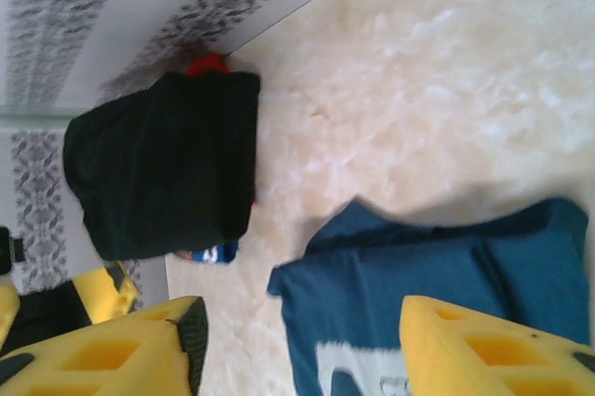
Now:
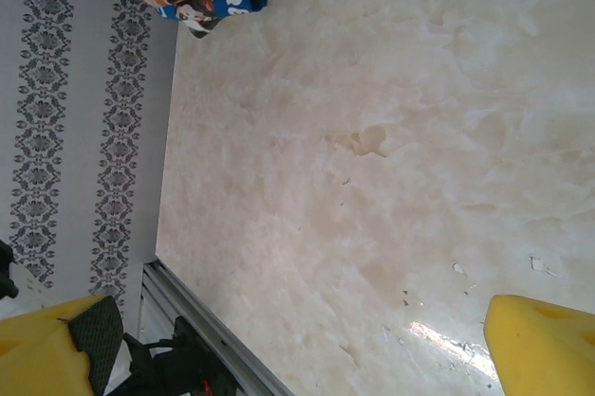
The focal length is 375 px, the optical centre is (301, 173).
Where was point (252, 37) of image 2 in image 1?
[232, 273]
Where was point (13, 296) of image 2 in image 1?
out of view
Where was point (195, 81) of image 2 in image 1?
[188, 288]
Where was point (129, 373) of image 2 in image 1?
out of view
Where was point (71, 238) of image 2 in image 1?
out of view
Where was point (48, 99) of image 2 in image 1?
hidden
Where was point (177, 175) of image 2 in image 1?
hidden
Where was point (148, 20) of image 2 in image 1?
hidden
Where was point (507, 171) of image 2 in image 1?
out of view
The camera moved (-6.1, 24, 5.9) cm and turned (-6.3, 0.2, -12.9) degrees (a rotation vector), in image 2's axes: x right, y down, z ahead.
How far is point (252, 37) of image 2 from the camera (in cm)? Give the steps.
Match in image 1: (232, 273)
Lens distortion: small
Corrected for the turn = (232, 273) rotated by (6.3, -0.2, 12.9) degrees = (216, 213)
Parallax in y = 213 − 37 = 176 px
Pixels from centre = 213 − 173 = 40 px
Depth = (focal length × move down − pixels from centre × move ahead) ÷ parallax = (375 × 24 − 40 × 5.9) ÷ 176 = (9000 − 236) ÷ 176 = 8764 ÷ 176 = 49.8 cm
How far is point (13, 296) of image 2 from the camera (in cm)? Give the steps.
Match in image 1: out of view, so can't triangulate
Estimated depth ≈ 33.0 cm
